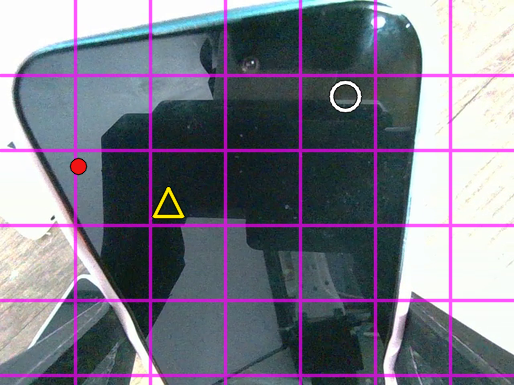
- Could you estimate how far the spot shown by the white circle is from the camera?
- 6.1 centimeters
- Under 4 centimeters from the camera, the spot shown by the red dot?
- no
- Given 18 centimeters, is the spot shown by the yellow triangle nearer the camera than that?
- yes
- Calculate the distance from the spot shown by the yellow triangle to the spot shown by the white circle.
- 4.5 centimeters
